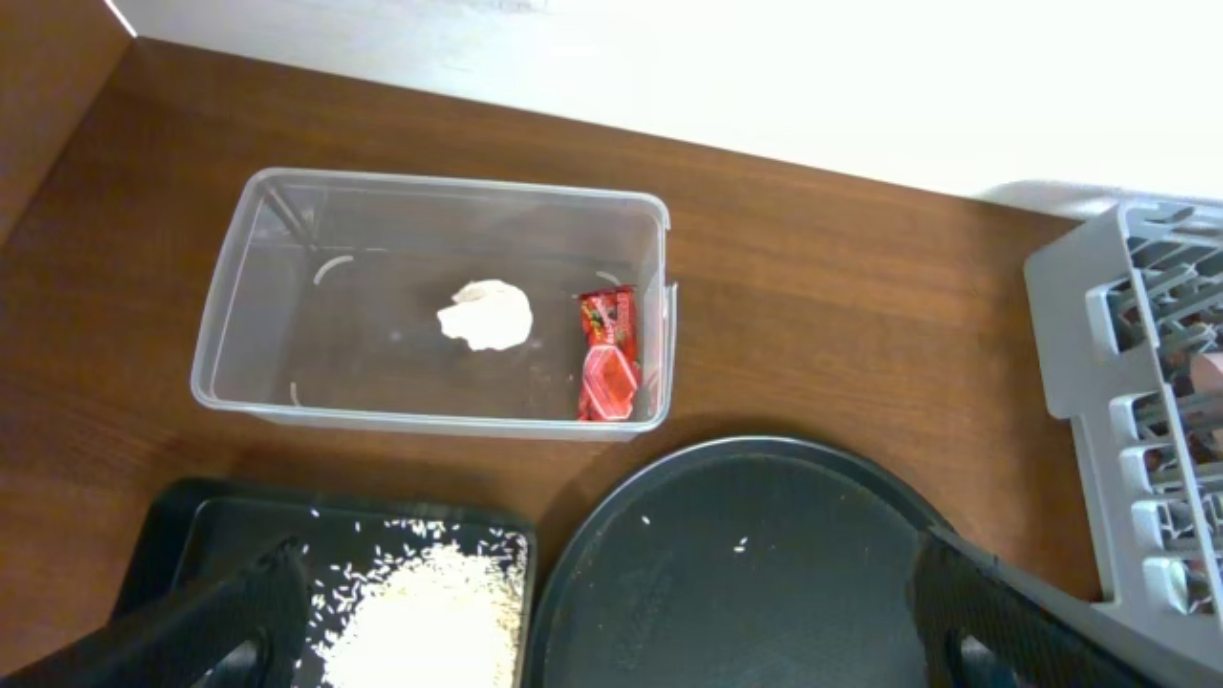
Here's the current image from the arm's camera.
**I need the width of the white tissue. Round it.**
7 cm.

